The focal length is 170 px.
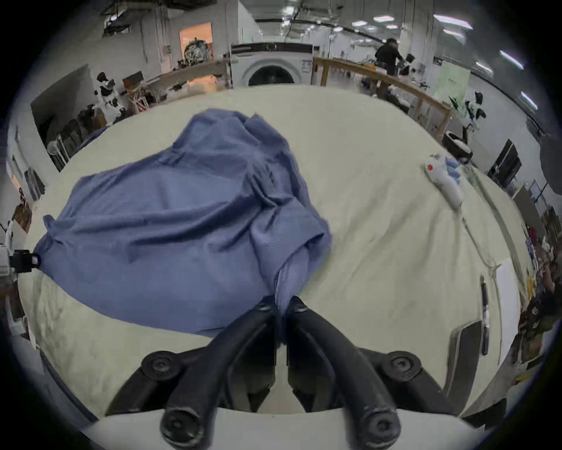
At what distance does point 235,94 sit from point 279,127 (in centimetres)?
41.0

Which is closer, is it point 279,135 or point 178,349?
point 178,349

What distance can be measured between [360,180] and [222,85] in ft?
5.958

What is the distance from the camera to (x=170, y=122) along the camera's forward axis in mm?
387

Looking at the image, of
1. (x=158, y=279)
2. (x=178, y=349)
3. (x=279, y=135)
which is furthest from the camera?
(x=279, y=135)

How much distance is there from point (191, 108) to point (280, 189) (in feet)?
1.767

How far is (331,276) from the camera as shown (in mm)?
156

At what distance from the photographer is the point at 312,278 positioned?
15.6cm

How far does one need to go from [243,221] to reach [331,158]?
176 mm

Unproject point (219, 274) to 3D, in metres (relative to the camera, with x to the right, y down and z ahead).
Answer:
(-0.074, 0.059, 0.187)

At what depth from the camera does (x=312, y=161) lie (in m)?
0.251

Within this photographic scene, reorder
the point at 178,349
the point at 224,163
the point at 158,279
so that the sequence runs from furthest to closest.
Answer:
the point at 224,163
the point at 158,279
the point at 178,349

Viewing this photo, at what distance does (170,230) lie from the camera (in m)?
0.206

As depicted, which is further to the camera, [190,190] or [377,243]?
[190,190]

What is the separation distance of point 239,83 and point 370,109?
1.014m

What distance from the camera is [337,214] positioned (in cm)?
19.6

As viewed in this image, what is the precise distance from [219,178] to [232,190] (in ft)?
0.142

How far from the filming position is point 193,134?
237 mm

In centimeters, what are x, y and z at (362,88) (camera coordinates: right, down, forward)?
(275.4, -460.6, 391.6)

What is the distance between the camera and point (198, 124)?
23.7 centimetres

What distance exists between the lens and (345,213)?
196 millimetres

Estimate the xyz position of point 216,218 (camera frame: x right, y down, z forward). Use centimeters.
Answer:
(-8.7, -0.8, 21.5)
